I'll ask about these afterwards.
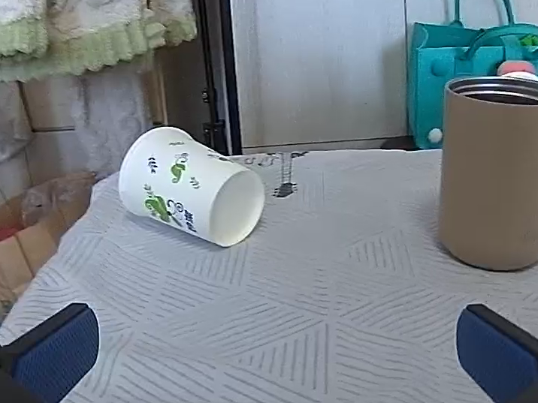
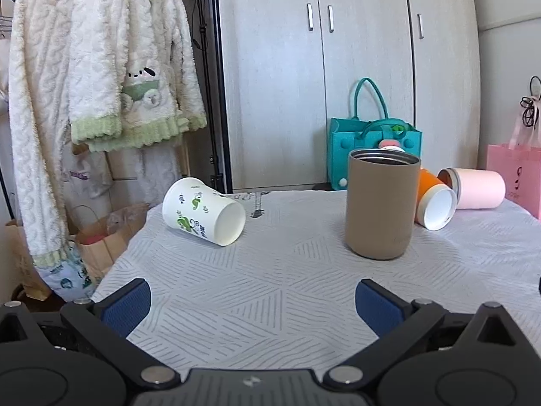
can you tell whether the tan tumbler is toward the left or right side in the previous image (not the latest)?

right

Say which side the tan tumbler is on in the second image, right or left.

right

